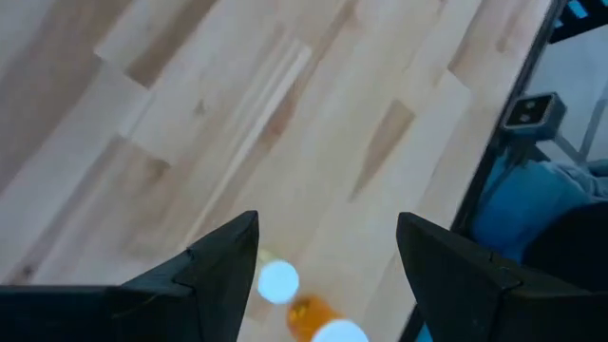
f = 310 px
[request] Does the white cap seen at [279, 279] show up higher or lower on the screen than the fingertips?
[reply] Lower
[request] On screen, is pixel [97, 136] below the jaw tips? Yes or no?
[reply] No
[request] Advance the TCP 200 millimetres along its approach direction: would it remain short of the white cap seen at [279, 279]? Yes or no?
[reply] No
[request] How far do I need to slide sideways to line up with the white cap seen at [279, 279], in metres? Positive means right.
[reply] -0.029
